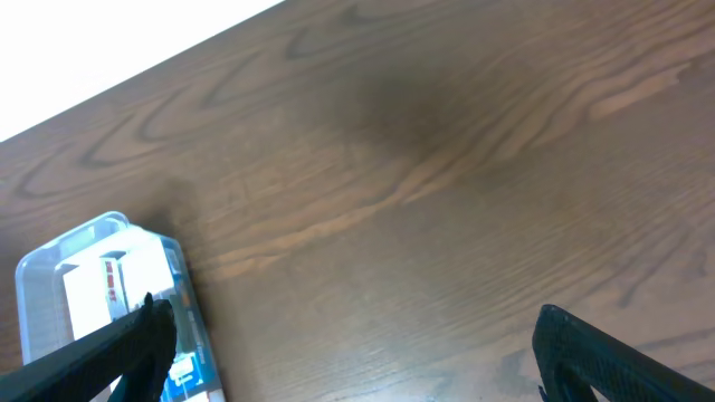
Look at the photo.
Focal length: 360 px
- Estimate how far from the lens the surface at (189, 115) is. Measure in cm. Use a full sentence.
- In this image, the depth of the surface at (189, 115) is roughly 50.1 centimeters.
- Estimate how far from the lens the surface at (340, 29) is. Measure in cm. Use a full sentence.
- In this image, the depth of the surface at (340, 29) is roughly 48.8 centimeters.
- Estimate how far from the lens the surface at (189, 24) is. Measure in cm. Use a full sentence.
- In this image, the depth of the surface at (189, 24) is roughly 49.9 centimeters.
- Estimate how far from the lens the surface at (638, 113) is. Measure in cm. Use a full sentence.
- In this image, the depth of the surface at (638, 113) is roughly 38.2 centimeters.
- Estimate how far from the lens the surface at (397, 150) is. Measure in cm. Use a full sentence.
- In this image, the depth of the surface at (397, 150) is roughly 42.6 centimeters.
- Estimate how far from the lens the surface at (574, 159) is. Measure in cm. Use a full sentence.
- In this image, the depth of the surface at (574, 159) is roughly 38.3 centimeters.
